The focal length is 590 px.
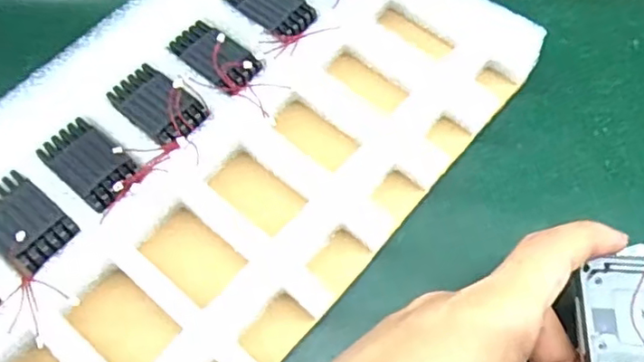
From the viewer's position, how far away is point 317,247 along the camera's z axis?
22.7cm

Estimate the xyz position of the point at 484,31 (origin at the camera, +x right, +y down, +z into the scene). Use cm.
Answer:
(7.3, -6.7, 26.6)

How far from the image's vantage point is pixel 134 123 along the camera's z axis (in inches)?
9.50

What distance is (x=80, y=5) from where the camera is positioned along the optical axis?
11.80 inches

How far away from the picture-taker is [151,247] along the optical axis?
23.7cm

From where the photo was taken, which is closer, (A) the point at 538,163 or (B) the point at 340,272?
(B) the point at 340,272

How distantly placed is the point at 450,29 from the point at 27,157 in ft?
0.62

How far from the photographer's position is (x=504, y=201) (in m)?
0.25

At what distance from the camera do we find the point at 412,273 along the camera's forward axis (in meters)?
0.24

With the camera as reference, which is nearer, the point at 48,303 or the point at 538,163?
the point at 48,303

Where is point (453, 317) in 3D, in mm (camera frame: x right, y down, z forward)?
(36, 38, 164)

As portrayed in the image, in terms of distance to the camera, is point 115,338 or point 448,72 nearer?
point 115,338

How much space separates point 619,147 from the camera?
26.3cm

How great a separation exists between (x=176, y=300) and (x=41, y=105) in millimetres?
102

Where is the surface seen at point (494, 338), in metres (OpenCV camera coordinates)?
(0.046, 0.042, 0.159)

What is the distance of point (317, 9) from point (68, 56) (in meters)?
0.11

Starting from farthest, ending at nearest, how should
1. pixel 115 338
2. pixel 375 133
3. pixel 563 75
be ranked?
pixel 563 75 > pixel 375 133 > pixel 115 338

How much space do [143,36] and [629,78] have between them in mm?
224

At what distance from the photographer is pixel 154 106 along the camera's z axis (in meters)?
0.24

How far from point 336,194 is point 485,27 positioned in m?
0.10

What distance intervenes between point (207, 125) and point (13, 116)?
8.0 cm

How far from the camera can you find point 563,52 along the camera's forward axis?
0.29 meters

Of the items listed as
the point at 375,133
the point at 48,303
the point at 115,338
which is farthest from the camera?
the point at 375,133
